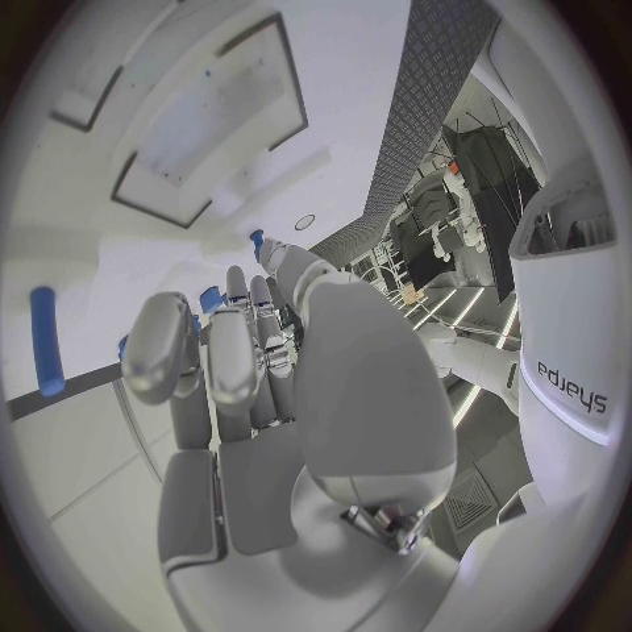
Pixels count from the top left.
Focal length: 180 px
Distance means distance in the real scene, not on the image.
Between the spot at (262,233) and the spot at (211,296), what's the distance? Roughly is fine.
Around 0.08 m, point to point.
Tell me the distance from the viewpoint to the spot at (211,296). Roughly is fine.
Around 0.17 m.
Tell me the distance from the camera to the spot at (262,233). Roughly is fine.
0.14 m.
